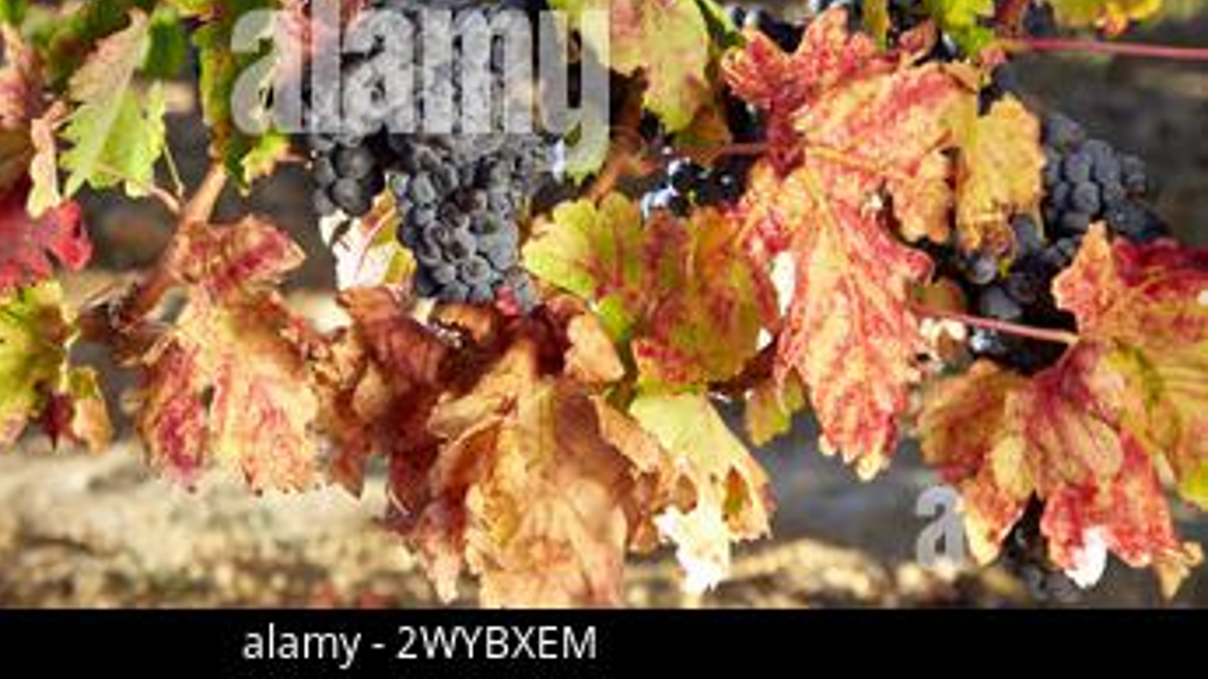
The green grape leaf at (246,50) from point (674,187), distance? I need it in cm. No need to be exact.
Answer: That's roughly 23 centimeters.
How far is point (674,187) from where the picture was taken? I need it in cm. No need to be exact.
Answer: Somewhere near 137 centimeters.
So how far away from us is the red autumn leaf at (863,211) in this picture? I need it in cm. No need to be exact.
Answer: The red autumn leaf at (863,211) sits about 127 centimeters away.
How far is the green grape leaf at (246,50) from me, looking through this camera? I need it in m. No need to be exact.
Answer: The camera is 1.23 meters from the green grape leaf at (246,50).
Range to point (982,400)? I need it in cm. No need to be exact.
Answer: That's 135 centimeters.
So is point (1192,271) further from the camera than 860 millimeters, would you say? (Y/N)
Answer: Y
